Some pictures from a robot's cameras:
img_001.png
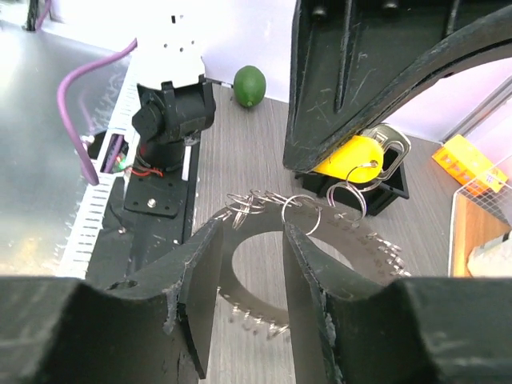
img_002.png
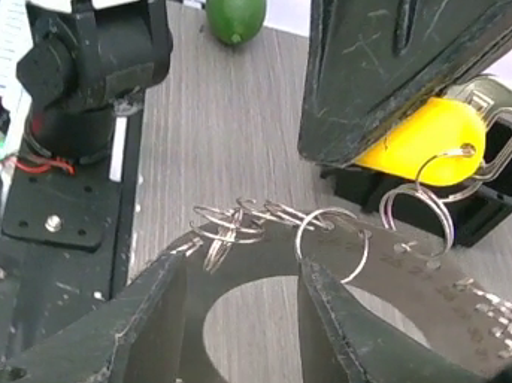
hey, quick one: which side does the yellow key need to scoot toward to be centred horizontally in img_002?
left
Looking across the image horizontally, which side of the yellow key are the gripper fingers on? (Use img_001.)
left
